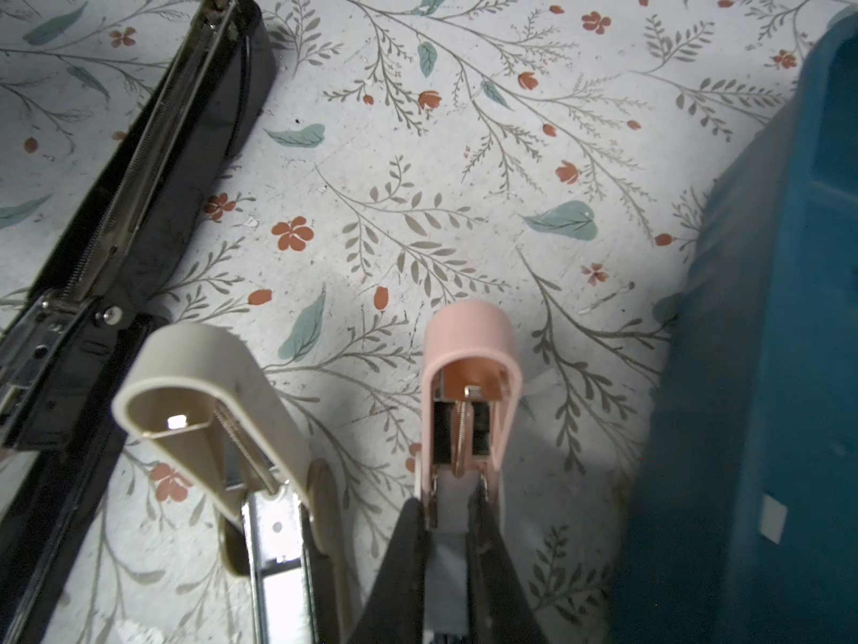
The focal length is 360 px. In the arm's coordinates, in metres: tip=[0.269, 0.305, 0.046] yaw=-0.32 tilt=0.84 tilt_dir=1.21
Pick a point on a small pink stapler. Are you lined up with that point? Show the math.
Small pink stapler: at (447, 595)
Going straight down, the gripper lands at: (443, 519)
Gap right in the image ≈ 0.000 m
Gap up in the image ≈ -0.014 m
Image right, in the arm's axes = (cos(yaw), sin(yaw)) = (cos(-0.32), sin(-0.32)) = (0.949, -0.315)
Image up, in the arm's axes = (-sin(yaw), cos(yaw)) = (0.315, 0.949)
Move = gap right * image right + gap up * image up = 0.000 * (0.949, -0.315) + (-0.014) * (0.315, 0.949) = (-0.004, -0.013) m
New position = tip + move = (0.269, 0.305) + (-0.004, -0.013) = (0.265, 0.292) m
Distance to move = sqrt((-0.004)^2 + (-0.013)^2) = 0.014 m
Lined up (within 0.02 m)? 0.014 < 0.02, so yes
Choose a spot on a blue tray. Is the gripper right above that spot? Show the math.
Blue tray: at (819, 410)
Going straight down, the gripper lands at: (443, 519)
Gap right in the image ≈ 0.147 m
Gap up in the image ≈ 0.030 m
Image right, in the arm's axes = (cos(yaw), sin(yaw)) = (cos(-0.32), sin(-0.32)) = (0.949, -0.315)
Image up, in the arm's axes = (-sin(yaw), cos(yaw)) = (0.315, 0.949)
Move = gap right * image right + gap up * image up = 0.147 * (0.949, -0.315) + 0.030 * (0.315, 0.949) = (0.149, -0.018) m
New position = tip + move = (0.269, 0.305) + (0.149, -0.018) = (0.418, 0.287) m
Distance to move = sqrt(0.149^2 + (-0.018)^2) = 0.150 m
Lined up (within 0.02 m)? 0.150 >= 0.02, so no
